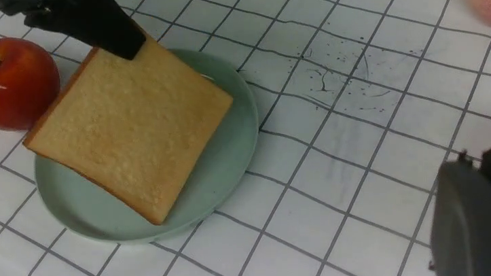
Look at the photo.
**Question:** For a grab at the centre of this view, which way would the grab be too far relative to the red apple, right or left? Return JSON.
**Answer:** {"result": "right"}

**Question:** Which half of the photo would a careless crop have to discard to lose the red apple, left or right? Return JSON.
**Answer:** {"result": "left"}

